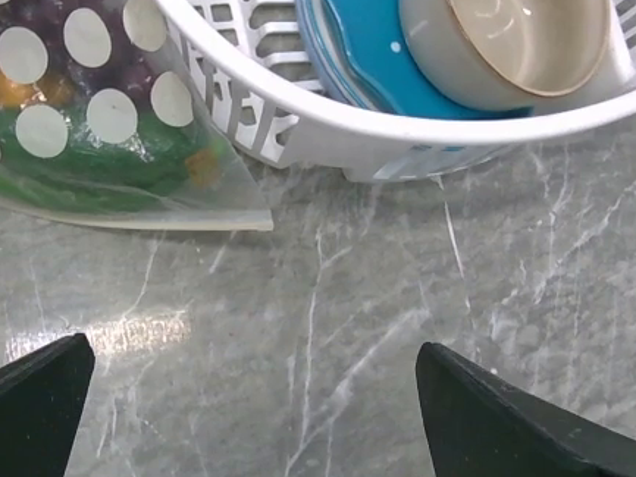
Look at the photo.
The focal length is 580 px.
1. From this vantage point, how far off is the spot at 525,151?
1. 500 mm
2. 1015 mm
1. 500 mm
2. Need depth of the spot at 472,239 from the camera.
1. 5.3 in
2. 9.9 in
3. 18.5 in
3. 18.5 in
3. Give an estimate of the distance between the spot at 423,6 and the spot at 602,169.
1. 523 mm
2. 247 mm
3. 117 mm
2. 247 mm
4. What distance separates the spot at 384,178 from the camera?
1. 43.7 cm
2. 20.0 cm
1. 43.7 cm
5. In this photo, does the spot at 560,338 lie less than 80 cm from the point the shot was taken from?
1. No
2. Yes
2. Yes
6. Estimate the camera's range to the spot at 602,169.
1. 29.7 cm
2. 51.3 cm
2. 51.3 cm
